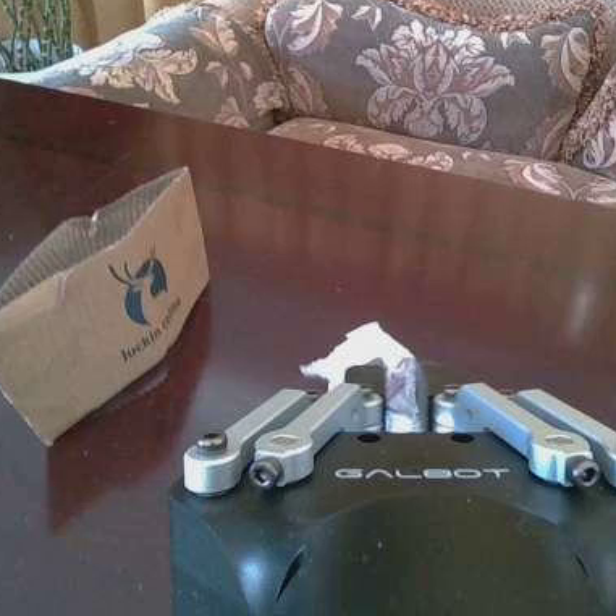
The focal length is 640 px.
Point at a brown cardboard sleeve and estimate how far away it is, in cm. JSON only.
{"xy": [94, 301], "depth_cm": 21.7}
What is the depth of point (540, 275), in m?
0.305
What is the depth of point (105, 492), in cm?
20.3
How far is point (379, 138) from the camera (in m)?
1.305
